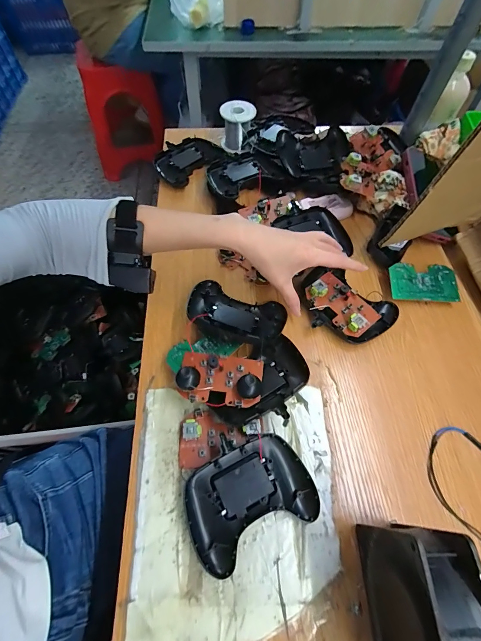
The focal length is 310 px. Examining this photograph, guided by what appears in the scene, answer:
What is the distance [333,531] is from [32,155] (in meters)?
2.082

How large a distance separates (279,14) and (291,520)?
3.705ft

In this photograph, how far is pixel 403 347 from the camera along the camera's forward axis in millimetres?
403

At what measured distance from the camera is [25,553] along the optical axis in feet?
1.041

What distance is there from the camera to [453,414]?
370 mm

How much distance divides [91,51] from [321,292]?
4.835 ft

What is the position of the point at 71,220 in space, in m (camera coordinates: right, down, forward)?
(-0.166, -0.098, 0.308)

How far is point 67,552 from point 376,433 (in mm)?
373

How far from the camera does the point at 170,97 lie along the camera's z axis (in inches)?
52.90

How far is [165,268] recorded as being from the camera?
0.464 m

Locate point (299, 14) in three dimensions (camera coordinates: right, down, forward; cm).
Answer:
(15.7, -80.7, 81.6)

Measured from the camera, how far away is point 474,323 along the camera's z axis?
1.375 ft

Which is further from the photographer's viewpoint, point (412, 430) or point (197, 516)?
point (412, 430)

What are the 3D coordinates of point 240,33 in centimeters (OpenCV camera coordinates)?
(0.0, -77.4, 83.5)

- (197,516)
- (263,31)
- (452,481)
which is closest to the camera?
(197,516)

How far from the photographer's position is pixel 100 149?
148.0 centimetres

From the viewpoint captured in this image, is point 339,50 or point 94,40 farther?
point 94,40

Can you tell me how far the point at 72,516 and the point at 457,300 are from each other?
1.860ft

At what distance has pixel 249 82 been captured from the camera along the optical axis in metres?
1.348

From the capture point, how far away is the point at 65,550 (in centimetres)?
35.8

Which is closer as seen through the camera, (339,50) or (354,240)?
(354,240)

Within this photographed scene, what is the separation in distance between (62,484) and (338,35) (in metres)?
1.194

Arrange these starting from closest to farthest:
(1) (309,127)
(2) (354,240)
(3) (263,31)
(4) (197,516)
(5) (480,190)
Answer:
(4) (197,516) → (5) (480,190) → (2) (354,240) → (1) (309,127) → (3) (263,31)
